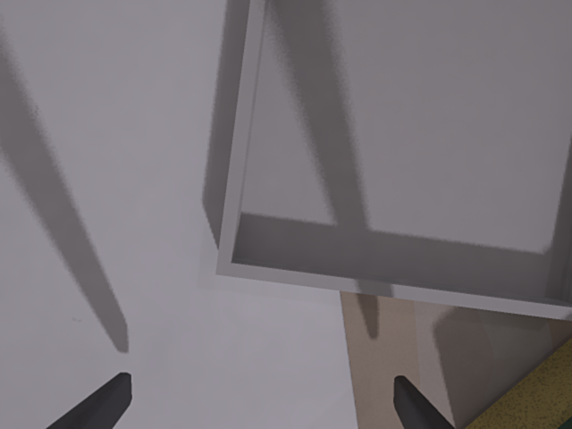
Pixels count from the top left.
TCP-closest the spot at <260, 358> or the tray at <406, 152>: The spot at <260, 358>
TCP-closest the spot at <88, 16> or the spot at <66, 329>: The spot at <66, 329>
